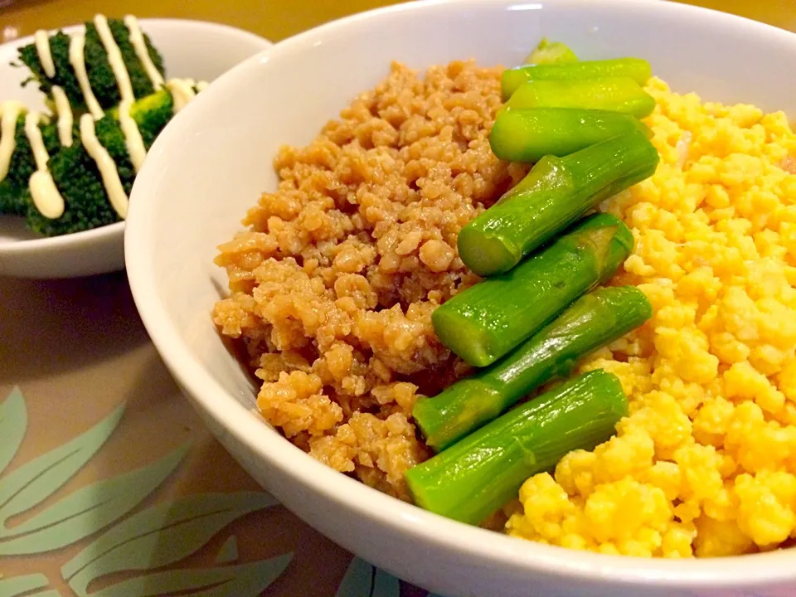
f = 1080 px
distance from camera to the steamed broccoli floret located at (93, 67) - 31.2 centimetres
the green asparagus spear located at (531, 364) depth - 18.5 centimetres
distance the surface at (492, 383) to the steamed broccoli floret located at (93, 67) - 18.5 centimetres
the surface at (655, 204) camera range - 20.6 centimetres
the surface at (492, 383) distance from viewpoint - 18.2 centimetres
the surface at (551, 309) z distance from camera - 18.8 centimetres
the surface at (551, 309) to the green asparagus spear located at (531, 364) dist - 1.1 centimetres
the surface at (506, 3) camera depth - 24.7 centimetres
